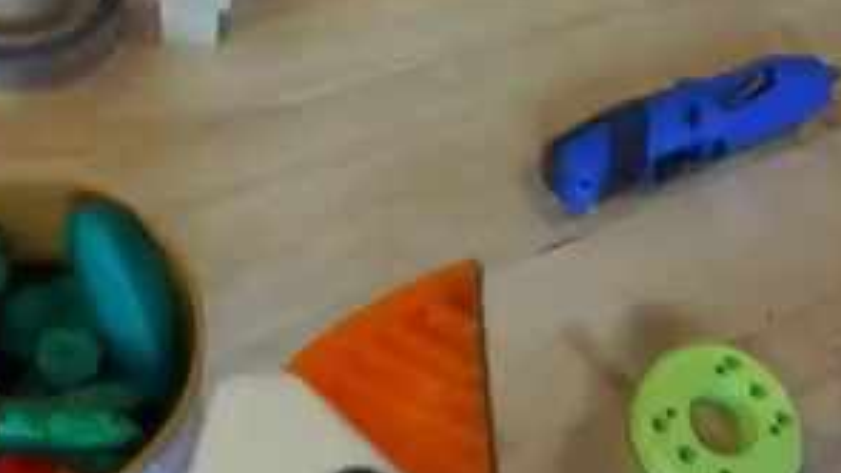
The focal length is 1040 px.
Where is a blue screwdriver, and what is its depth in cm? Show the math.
Location: (682, 126)
Opposite edges: (676, 83), (705, 160)
Size in the image = √((705 - 676)² + (160 - 83)²) = 82 px
Actual size ≈ 4.8 cm
Distance from the camera = focal length × actual size / size in the image = 1040 × 4.8 / 82 = 60.9 cm
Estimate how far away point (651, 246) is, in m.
0.594
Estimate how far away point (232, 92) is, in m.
0.579
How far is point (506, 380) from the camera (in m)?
0.528
